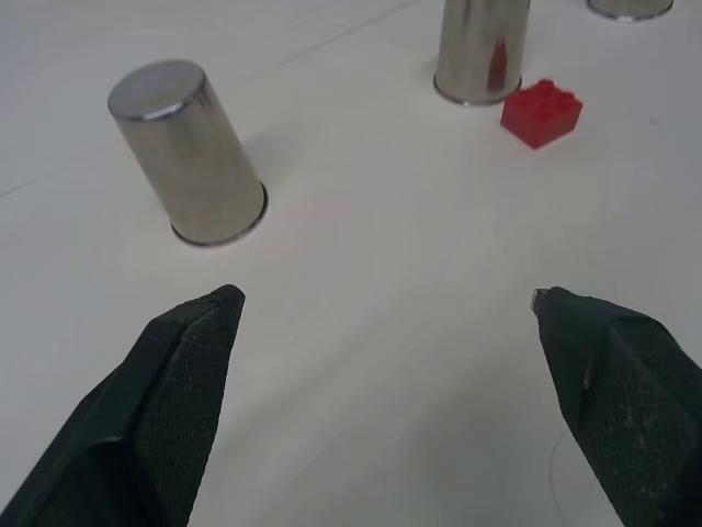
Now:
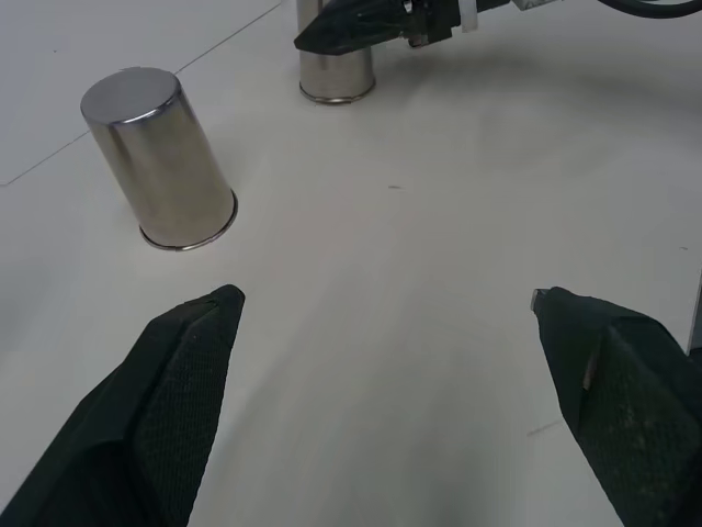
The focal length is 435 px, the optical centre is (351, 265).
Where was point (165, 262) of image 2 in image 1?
[398, 153]
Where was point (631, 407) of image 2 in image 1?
on the gripper
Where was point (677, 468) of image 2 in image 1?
on the gripper
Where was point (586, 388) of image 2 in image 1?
on the gripper
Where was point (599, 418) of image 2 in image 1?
on the gripper
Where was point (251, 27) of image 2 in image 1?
out of view
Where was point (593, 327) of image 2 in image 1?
on the gripper
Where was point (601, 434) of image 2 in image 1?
on the gripper
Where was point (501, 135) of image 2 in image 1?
out of view
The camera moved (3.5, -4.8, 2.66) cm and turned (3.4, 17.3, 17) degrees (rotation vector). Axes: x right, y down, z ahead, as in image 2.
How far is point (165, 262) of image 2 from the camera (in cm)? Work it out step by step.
In image 1: (398, 153)
Lens distortion: small
With the camera's turn undone = (398, 153) rotated by (-3.4, -17.3, -17) degrees = (236, 188)
Shift in y = 188 - 262 = -74 px
Pixels from centre = 188 - 265 = -77 px
Depth = (focal length × move down - pixels from centre × move ahead) / shift = (435 × (-4.8) - (-77) × 2.66) / (-74) = (-2088 - (-204.82)) / (-74) = -1883.18 / (-74) = 25.4 cm
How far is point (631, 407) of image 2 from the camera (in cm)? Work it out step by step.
In image 1: it moves with the camera, so can't triangulate
Estimated depth ≈ 6.6 cm
